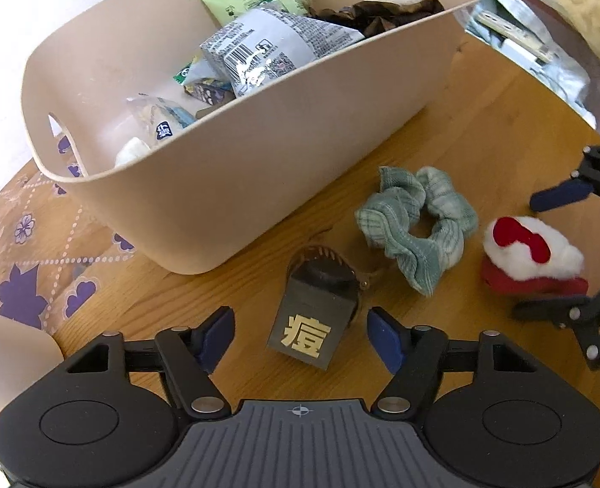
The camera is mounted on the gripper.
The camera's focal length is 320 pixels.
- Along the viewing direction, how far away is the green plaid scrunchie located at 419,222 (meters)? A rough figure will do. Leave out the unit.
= 0.20
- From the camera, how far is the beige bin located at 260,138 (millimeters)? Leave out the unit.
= 108
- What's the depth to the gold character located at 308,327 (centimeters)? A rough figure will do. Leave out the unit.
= 14
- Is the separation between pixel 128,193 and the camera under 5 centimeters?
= no
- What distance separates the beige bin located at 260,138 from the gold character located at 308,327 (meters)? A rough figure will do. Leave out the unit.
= 0.09
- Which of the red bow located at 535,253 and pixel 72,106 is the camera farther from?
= pixel 72,106
